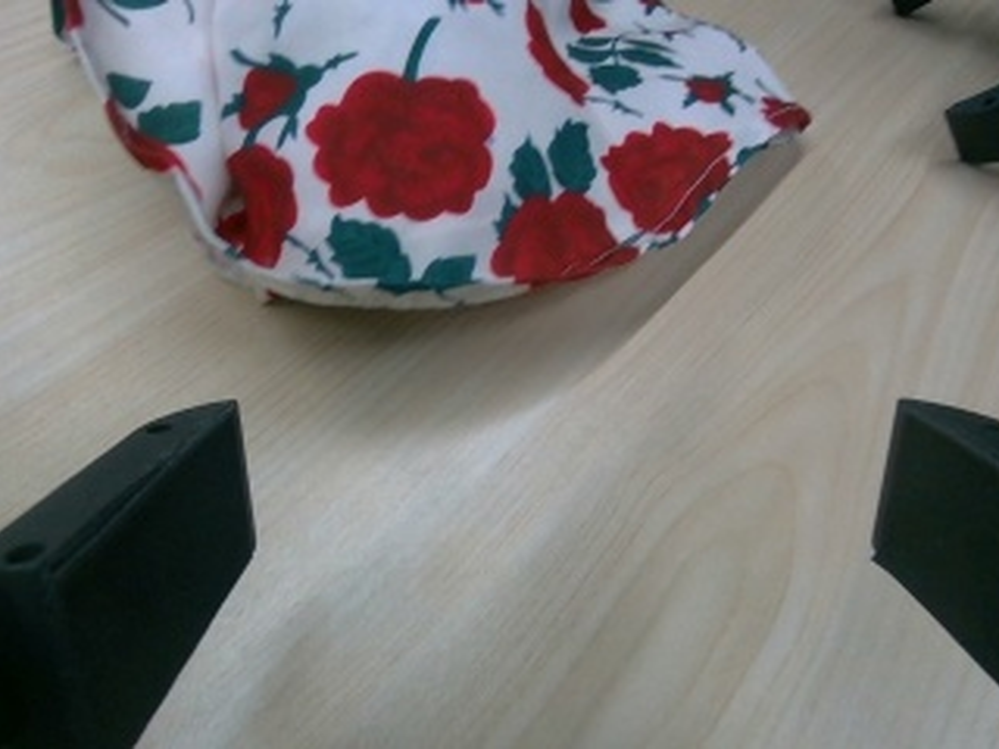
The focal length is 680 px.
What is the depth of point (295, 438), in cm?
13.9
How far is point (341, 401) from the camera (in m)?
0.145
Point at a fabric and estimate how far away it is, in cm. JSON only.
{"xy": [429, 151], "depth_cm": 14.2}
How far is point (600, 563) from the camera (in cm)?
13.2
